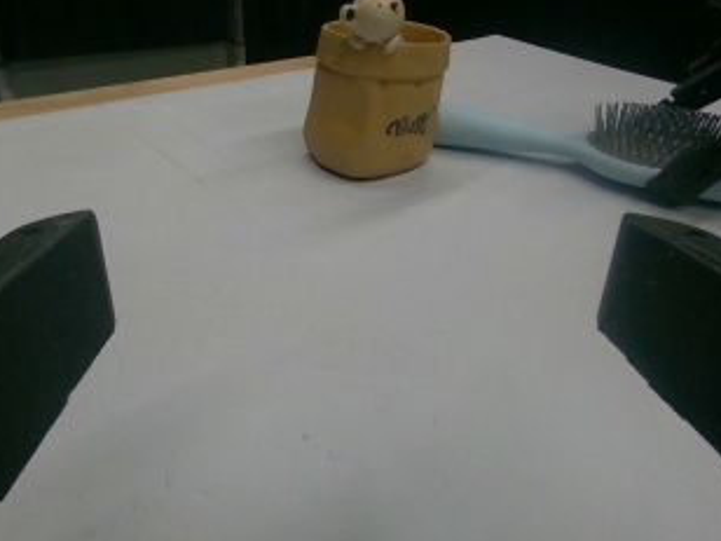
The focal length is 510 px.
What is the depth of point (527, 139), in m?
0.338
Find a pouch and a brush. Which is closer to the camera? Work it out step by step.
Pouch: pixel (375, 99), depth ≈ 27.7 cm
Brush: pixel (640, 139), depth ≈ 32.0 cm
Depths: 27.7 < 32.0
Closer: pouch
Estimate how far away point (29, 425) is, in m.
0.068
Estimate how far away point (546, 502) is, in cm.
14.7
